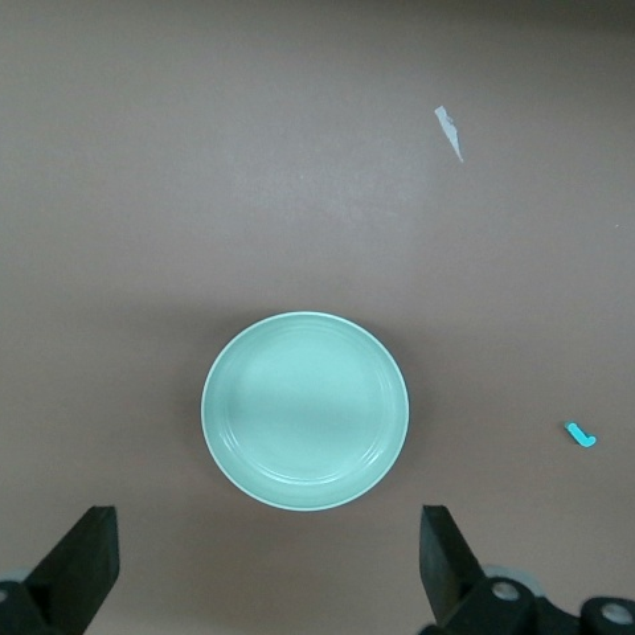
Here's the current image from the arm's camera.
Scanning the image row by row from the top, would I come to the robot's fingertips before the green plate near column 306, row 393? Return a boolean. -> False.
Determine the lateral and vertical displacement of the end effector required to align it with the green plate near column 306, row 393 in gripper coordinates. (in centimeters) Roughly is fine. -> Move the gripper 1 centimeter right and 4 centimeters down.
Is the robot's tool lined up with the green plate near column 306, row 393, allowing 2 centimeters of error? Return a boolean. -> false
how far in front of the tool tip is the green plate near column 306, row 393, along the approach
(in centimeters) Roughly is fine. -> 34 centimeters more.
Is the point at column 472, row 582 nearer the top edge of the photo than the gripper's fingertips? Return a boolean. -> False.
